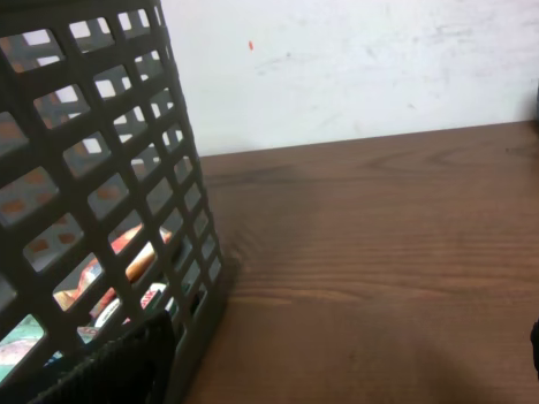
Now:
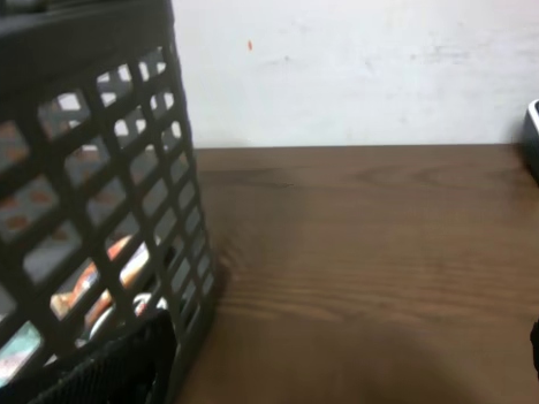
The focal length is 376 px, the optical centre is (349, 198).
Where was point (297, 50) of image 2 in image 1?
[298, 44]
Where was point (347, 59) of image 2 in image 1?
[348, 49]
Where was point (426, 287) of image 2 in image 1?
[448, 262]
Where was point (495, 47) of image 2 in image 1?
[499, 21]
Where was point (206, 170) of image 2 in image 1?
[214, 174]
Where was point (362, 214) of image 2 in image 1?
[375, 199]
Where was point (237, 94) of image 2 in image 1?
[242, 97]
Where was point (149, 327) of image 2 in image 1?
on the gripper
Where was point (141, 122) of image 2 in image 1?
[127, 81]
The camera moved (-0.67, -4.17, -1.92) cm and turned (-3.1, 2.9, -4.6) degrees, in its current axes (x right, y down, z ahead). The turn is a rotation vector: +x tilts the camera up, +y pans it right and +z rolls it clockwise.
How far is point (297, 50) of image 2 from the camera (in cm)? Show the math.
In image 1: (298, 44)
Lens distortion: small
With the camera's turn undone = (298, 44) rotated by (3.1, -2.9, 4.6) degrees = (291, 14)
Disparity in y = 14 - 50 = -36 px
Pixels from centre = 14 - 198 = -184 px
Depth = (focal length × move down - pixels from centre × move ahead) / disparity = (376 × (-4.17) - (-184) × (-1.92)) / (-36) = (-1567.92 - 353.28) / (-36) = -1921.2 / (-36) = 53.4 cm
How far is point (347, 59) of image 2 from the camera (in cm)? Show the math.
In image 1: (348, 49)
Lens distortion: small
With the camera's turn undone = (348, 49) rotated by (3.1, -2.9, 4.6) degrees = (342, 24)
Disparity in y = 24 - 59 = -35 px
Pixels from centre = 24 - 198 = -174 px
Depth = (focal length × move down - pixels from centre × move ahead) / disparity = (376 × (-4.17) - (-174) × (-1.92)) / (-35) = (-1567.92 - 334.08) / (-35) = -1902 / (-35) = 54.3 cm
